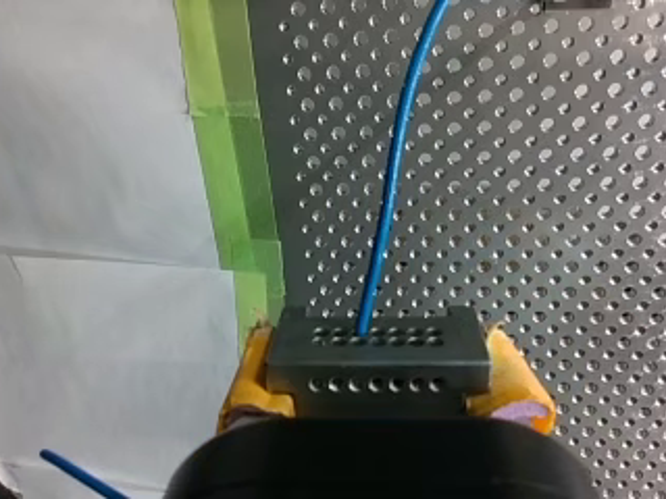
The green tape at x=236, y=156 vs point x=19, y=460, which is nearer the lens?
green tape at x=236, y=156
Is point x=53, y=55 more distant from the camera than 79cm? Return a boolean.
False
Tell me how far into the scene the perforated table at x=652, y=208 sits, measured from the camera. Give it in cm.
41.1
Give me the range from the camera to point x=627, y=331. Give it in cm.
44.5
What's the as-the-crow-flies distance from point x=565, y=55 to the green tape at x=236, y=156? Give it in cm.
23.2
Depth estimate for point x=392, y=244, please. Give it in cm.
45.8
